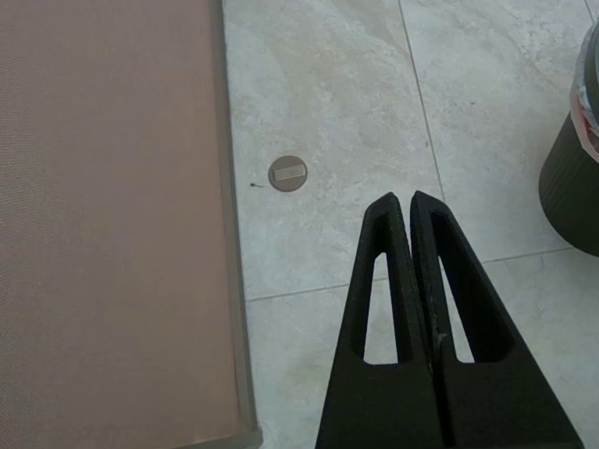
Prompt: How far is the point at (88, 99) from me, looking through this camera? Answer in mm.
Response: 395 millimetres

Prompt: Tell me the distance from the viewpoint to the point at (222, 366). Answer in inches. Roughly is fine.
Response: 23 inches

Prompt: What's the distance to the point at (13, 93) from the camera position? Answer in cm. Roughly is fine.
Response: 33 centimetres

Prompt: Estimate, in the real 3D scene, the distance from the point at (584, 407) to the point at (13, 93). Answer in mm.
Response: 671 millimetres

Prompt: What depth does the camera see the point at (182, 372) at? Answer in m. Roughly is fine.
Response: 0.47 metres

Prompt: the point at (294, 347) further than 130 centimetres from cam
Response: no

